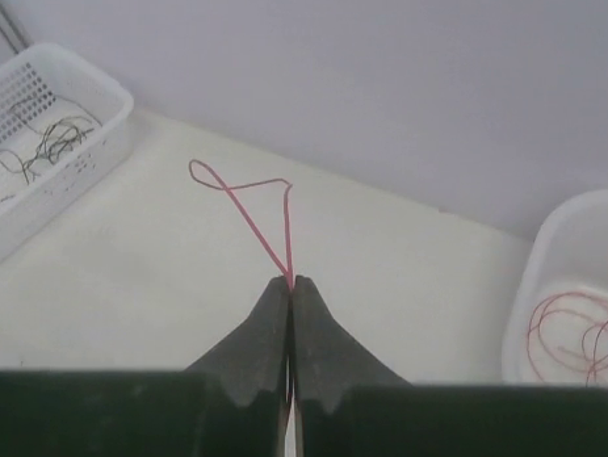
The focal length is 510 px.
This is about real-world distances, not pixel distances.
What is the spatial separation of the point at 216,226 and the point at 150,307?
0.146 m

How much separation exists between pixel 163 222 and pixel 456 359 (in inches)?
17.36

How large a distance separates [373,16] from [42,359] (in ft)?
1.871

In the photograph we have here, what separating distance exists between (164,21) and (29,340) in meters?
0.455

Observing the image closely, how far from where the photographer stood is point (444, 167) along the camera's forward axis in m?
0.642

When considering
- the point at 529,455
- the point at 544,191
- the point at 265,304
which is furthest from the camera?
the point at 544,191

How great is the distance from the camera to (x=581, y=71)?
18.01 inches

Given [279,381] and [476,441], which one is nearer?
[476,441]

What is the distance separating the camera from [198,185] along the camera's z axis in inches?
30.65

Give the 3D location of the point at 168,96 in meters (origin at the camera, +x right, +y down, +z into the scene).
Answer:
(-0.215, -0.209, 0.808)

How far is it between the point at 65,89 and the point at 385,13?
618mm

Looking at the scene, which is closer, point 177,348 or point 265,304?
point 265,304

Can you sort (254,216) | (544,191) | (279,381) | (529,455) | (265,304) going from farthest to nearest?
(254,216), (544,191), (265,304), (279,381), (529,455)

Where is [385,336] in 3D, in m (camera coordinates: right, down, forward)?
(0.099, 0.132, 0.627)

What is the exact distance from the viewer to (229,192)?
758 mm

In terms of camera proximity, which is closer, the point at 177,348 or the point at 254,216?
the point at 177,348

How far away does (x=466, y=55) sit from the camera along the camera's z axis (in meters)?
0.499

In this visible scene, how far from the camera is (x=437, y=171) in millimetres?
654

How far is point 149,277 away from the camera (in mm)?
698

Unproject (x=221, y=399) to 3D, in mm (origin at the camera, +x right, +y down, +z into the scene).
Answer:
(-6, 12, 36)

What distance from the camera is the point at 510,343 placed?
0.465 meters

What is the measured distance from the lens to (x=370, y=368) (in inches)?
3.21

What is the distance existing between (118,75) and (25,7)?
0.171 m
